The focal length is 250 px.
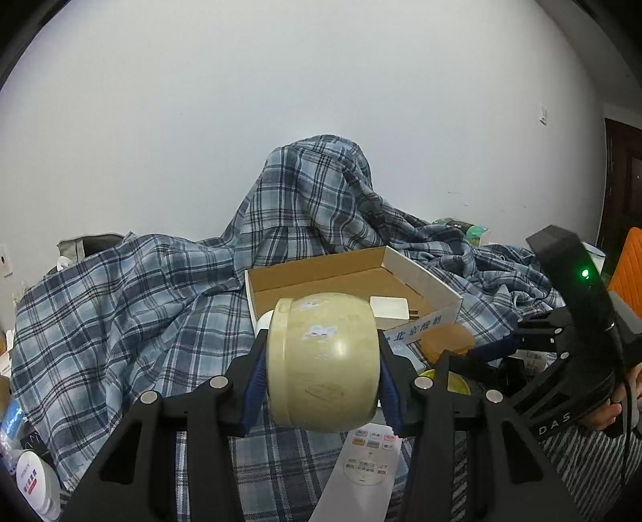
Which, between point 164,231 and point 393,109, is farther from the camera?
point 393,109

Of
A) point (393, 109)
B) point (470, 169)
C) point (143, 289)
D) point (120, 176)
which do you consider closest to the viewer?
point (143, 289)

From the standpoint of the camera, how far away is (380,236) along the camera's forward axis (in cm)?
44.2

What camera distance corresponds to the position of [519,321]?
0.245 metres

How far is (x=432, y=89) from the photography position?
18.30 inches

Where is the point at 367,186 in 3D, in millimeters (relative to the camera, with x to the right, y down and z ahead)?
(74, -135, 373)

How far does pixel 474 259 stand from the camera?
0.372 meters

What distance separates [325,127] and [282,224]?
260mm

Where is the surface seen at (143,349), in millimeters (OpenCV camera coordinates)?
(-218, 96, 234)

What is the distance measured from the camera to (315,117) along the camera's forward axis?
0.436m

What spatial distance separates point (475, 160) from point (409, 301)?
578 millimetres

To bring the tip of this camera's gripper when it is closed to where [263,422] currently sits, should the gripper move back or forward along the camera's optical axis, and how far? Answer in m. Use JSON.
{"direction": "forward", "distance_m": 0.050}

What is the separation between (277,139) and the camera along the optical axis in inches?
17.12

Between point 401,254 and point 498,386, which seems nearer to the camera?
point 498,386

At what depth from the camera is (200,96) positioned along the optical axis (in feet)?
1.136

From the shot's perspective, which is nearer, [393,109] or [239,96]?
[239,96]

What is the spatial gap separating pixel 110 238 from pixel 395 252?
52.9 cm

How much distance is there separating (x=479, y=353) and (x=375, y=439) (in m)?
0.129

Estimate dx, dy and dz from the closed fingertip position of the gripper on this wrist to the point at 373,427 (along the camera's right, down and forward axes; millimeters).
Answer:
(40, 81, 23)

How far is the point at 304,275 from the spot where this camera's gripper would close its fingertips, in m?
0.256

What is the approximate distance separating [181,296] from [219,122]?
329mm

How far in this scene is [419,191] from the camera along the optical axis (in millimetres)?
581

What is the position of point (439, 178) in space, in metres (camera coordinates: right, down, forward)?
(0.324, -0.250, 0.583)

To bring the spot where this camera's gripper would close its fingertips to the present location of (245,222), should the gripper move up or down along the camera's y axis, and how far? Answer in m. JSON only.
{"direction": "up", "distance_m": 0.102}

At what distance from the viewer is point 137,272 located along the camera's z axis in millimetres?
278

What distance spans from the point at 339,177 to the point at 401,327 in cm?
23.7

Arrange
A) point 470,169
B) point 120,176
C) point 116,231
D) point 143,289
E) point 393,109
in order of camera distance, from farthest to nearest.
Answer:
point 470,169 > point 393,109 > point 116,231 > point 120,176 > point 143,289
